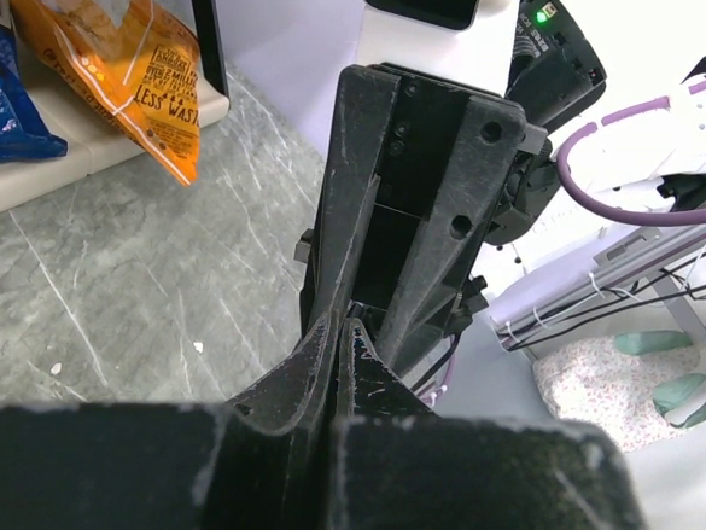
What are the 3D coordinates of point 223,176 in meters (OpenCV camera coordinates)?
(-0.146, -0.100, 0.538)

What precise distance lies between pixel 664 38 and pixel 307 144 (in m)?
0.493

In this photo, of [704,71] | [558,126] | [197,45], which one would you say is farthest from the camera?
[197,45]

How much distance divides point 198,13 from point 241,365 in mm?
401

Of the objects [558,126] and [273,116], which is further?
[273,116]

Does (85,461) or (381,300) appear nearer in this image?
(85,461)

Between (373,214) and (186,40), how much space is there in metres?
0.418

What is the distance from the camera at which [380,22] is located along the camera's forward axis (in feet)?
0.587

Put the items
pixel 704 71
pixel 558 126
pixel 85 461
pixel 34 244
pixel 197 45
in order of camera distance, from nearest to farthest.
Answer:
pixel 85 461
pixel 558 126
pixel 34 244
pixel 704 71
pixel 197 45

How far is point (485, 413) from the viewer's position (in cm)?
65.8

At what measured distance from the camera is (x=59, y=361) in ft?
1.015

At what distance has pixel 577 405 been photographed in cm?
78.3

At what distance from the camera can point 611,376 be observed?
767 mm

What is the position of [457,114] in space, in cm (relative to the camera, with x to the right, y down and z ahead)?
(3.7, -5.3, 16.7)

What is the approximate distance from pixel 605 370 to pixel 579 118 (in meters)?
0.580

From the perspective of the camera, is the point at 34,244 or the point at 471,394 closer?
the point at 34,244

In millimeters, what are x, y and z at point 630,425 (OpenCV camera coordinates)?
(465, 269, 771)

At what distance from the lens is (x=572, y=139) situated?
12.50 inches

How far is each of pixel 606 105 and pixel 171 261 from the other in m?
0.374

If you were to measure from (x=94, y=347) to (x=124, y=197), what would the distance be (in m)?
0.151

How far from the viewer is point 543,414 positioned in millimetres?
790

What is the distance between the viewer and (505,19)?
0.562ft

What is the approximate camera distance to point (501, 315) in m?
0.841
